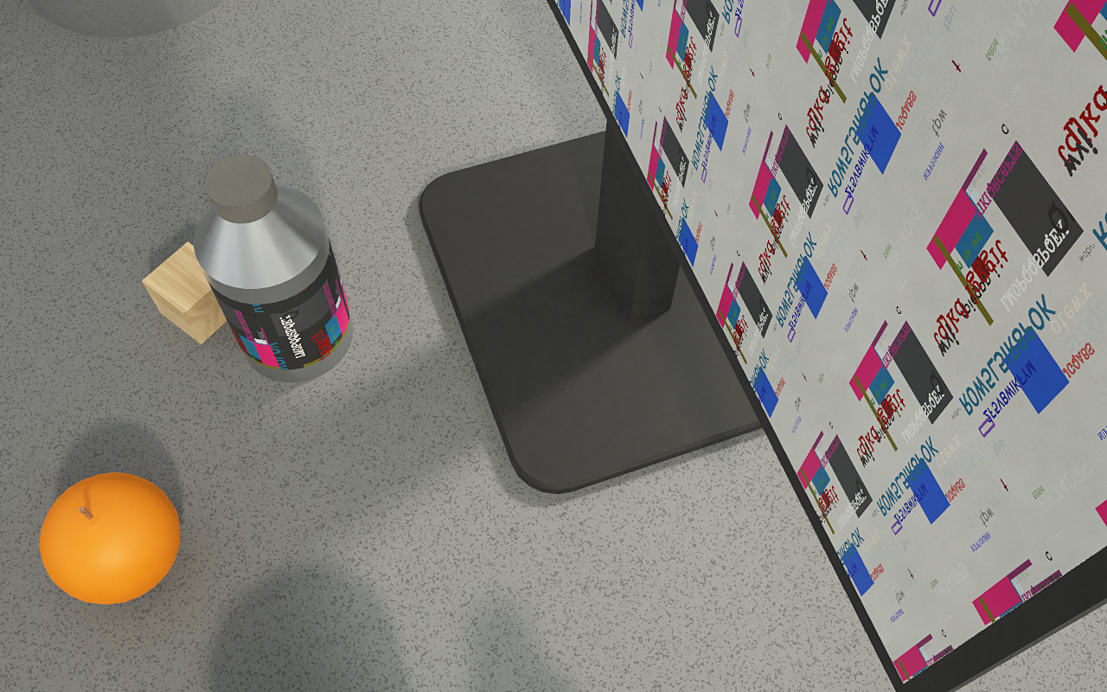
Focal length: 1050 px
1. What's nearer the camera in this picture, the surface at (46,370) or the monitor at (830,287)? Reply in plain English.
Looks like the monitor at (830,287).
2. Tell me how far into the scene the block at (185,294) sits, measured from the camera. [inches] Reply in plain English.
Its depth is about 22.4 inches.
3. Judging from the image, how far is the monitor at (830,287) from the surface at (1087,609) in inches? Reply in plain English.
I get 4.6 inches.
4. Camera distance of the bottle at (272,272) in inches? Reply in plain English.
Approximately 19.5 inches.
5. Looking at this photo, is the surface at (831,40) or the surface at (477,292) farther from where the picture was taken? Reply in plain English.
I think the surface at (477,292).
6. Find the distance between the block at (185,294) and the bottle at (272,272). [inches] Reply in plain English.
~3.9 inches
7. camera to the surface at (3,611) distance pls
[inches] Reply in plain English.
That's 20.3 inches.
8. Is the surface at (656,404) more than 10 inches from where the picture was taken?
Yes
